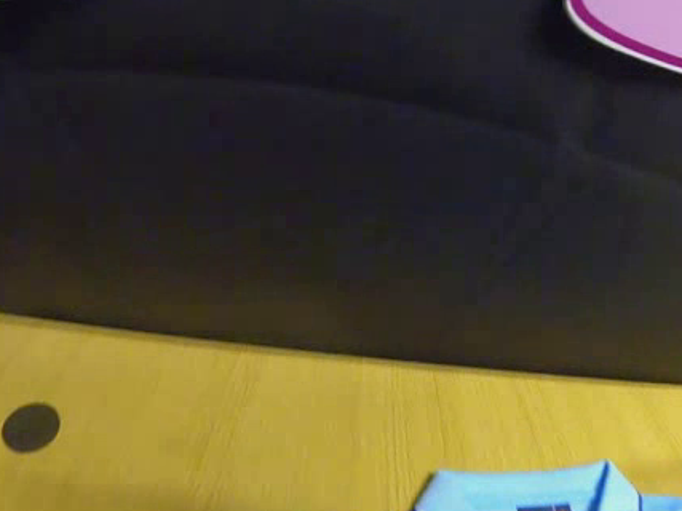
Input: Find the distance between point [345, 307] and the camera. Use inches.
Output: ~14.1 inches
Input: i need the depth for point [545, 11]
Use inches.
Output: ~8.1 inches
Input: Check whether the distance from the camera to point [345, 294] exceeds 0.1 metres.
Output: yes
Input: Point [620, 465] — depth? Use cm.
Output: ~31.6 centimetres
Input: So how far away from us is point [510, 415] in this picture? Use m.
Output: ~0.373 metres
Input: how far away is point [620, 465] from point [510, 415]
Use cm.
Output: ~10.2 centimetres
